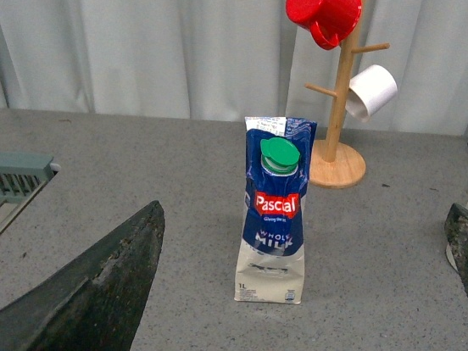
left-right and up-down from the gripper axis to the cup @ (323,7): Right by 5.1 centimeters, up by 1.8 centimeters.
